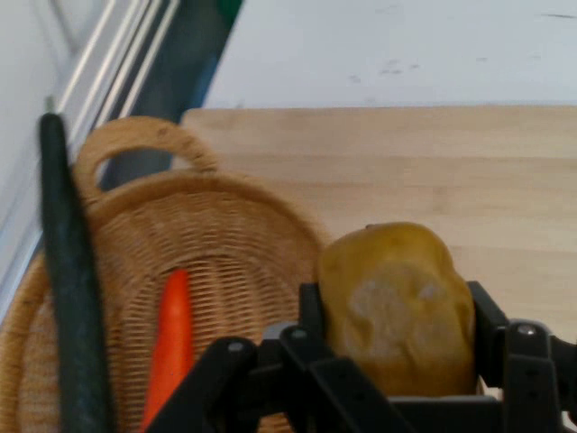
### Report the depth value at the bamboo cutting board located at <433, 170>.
43.7 cm

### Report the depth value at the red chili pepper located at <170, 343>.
40.1 cm

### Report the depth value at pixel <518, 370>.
11.2 cm

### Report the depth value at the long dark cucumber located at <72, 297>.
37.3 cm

